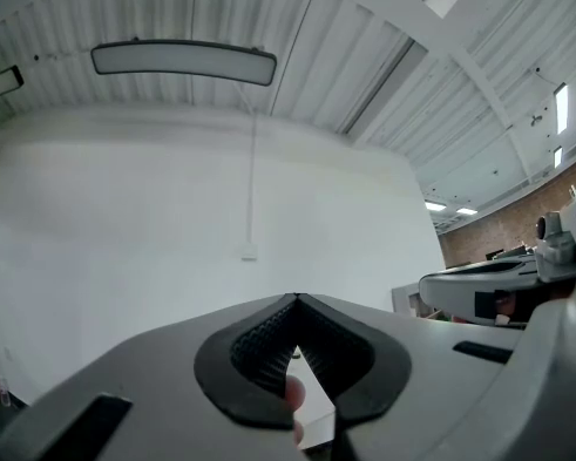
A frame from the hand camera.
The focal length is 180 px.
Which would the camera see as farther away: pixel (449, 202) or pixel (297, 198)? pixel (449, 202)
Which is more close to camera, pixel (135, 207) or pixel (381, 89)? pixel (135, 207)
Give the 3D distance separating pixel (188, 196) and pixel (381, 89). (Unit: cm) 171.4 centimeters
